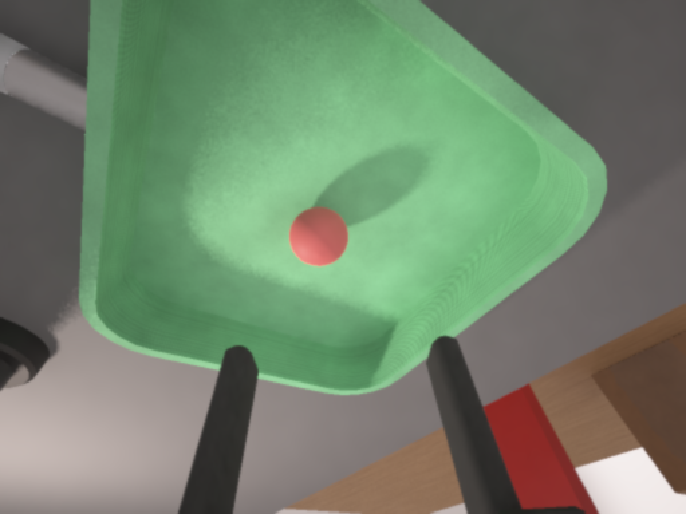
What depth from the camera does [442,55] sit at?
0.330 ft

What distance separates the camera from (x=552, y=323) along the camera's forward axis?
279mm

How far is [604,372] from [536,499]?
1496mm

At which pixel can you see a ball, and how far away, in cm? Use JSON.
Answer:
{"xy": [319, 236], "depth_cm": 15.8}

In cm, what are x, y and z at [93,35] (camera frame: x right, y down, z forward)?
(-7.6, -6.8, 9.2)

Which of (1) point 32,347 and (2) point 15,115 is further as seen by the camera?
(1) point 32,347

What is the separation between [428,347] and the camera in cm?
21.6

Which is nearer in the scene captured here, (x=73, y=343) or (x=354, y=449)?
(x=73, y=343)

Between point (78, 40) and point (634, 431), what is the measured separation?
247.5 centimetres

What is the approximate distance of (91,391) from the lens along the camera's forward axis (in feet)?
1.03

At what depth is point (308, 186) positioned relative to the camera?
0.567ft

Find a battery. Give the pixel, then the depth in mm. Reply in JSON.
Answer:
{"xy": [42, 83], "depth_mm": 120}

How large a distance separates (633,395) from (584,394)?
41.3 cm

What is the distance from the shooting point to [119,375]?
296 mm

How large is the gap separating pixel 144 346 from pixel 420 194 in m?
0.20

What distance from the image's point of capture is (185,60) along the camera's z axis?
13.1 cm

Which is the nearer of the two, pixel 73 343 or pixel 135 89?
pixel 135 89

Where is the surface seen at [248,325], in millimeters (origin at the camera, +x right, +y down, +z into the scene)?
(-78, 57, 249)

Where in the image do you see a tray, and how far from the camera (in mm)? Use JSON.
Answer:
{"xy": [296, 137], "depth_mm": 155}

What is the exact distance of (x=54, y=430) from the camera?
1.208 feet
